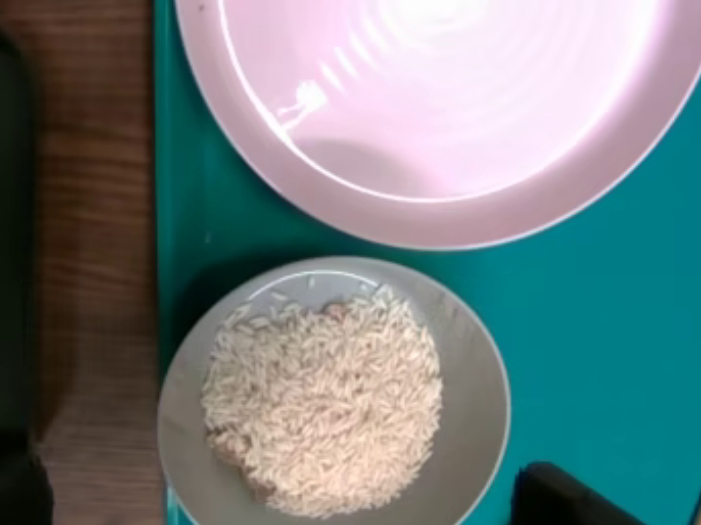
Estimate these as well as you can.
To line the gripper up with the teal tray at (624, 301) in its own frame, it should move 14.1cm to the right and 6.6cm down.
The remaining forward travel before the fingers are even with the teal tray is 16.7cm.
